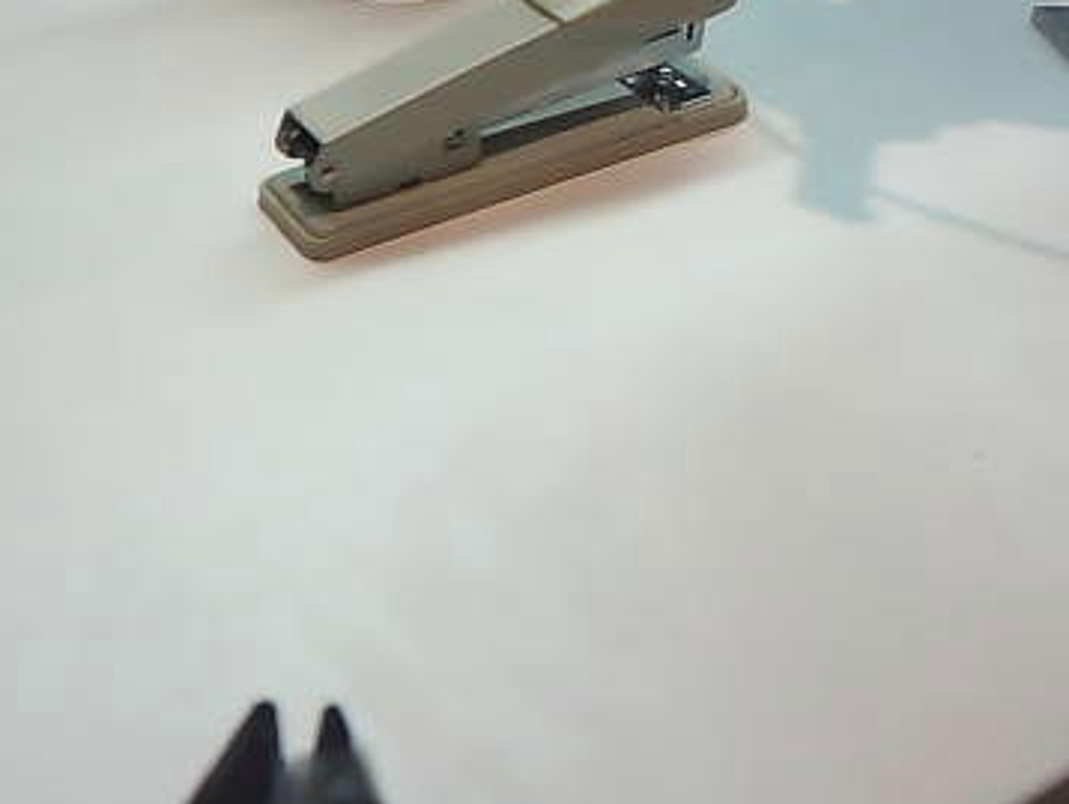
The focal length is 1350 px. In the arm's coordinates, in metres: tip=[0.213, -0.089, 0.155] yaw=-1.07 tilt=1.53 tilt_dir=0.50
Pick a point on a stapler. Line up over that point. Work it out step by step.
Stapler: at (506, 76)
Where the gripper would land: below the image
Offset right in the image ≈ 0.025 m
Offset up in the image ≈ 0.281 m
Image right, in the arm's axes = (cos(yaw), sin(yaw)) = (cos(-1.07), sin(-1.07)) = (0.480, -0.877)
Image up, in the arm's axes = (-sin(yaw), cos(yaw)) = (0.877, 0.480)
Move = offset right × image right + offset up × image up = 0.025 × (0.480, -0.877) + 0.281 × (0.877, 0.480) = (0.258, 0.113) m
New position = tip + move = (0.213, -0.089) + (0.258, 0.113) = (0.471, 0.024) m
Length of the move = √(0.258² + 0.113²) = 0.282 m
Already lined up (within 0.02 m)? 0.282 ≥ 0.02, so no
